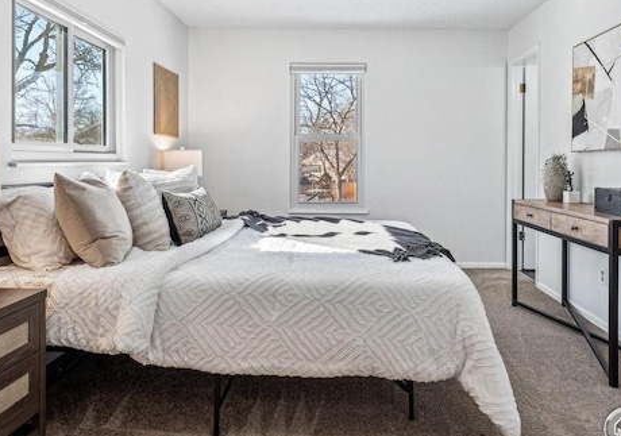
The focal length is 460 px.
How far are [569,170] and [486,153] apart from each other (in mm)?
1285

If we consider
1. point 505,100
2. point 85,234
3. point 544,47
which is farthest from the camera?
point 505,100

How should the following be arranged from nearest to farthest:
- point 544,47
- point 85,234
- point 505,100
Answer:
point 85,234, point 544,47, point 505,100

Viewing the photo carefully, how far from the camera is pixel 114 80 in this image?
3.39 meters

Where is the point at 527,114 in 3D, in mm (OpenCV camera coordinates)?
(2147, -1029, 4403)

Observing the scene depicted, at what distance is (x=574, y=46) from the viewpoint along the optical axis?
3275mm

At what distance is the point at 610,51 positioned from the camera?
281 centimetres

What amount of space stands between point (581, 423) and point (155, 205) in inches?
88.1

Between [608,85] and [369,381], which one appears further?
[608,85]

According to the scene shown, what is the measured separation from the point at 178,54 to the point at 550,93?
3416mm

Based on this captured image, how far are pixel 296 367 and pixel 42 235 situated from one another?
1.25 m

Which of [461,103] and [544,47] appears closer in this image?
[544,47]

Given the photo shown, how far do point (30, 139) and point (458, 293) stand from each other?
240 cm

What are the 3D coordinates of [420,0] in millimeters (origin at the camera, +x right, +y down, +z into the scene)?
(945, -1866, 3807)

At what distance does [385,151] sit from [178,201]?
2597 mm

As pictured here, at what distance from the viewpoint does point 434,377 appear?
5.91 ft

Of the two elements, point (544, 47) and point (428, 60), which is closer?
point (544, 47)

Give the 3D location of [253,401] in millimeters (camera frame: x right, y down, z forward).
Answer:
(-258, 838, 2205)

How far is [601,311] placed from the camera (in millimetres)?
3112

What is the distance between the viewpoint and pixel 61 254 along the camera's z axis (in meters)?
2.13

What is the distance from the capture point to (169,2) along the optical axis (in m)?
4.00

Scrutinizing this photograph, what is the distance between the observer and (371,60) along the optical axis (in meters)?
4.63

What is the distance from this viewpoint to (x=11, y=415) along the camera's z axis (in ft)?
5.52
